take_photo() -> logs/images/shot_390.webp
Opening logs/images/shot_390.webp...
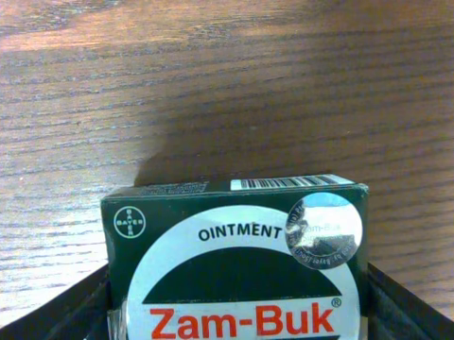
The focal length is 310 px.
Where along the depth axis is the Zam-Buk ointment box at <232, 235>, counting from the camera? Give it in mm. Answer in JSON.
{"result_mm": 69}
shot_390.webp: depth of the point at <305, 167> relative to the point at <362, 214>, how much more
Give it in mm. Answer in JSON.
{"result_mm": 25}
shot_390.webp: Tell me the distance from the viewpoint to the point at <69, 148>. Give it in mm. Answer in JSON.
{"result_mm": 96}
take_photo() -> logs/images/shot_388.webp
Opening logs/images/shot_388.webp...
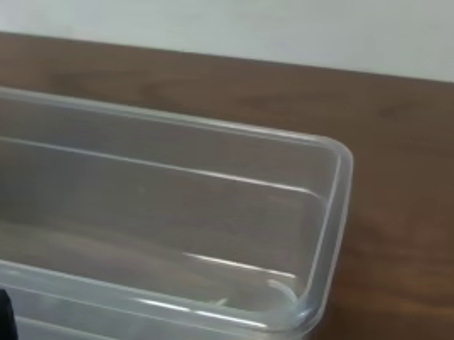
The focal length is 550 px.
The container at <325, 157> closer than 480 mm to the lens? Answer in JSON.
{"result": true}
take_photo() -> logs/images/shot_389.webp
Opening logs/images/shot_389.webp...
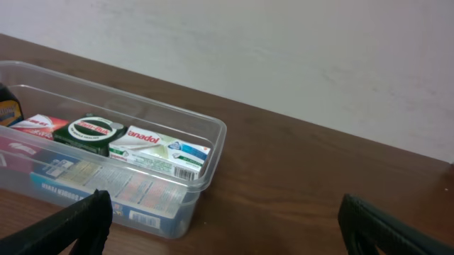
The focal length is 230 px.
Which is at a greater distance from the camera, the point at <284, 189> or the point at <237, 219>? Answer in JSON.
{"result": "point at <284, 189>"}
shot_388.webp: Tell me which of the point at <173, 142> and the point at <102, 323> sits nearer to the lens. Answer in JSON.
{"result": "point at <102, 323>"}
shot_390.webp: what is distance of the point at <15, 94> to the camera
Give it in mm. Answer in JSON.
{"result_mm": 95}
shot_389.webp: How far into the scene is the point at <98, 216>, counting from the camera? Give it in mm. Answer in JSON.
{"result_mm": 86}
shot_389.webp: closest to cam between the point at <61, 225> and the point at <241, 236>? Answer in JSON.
{"result": "point at <61, 225>"}
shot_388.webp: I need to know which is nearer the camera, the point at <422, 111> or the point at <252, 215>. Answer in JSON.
{"result": "point at <252, 215>"}
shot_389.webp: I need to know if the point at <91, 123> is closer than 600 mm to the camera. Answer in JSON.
{"result": true}
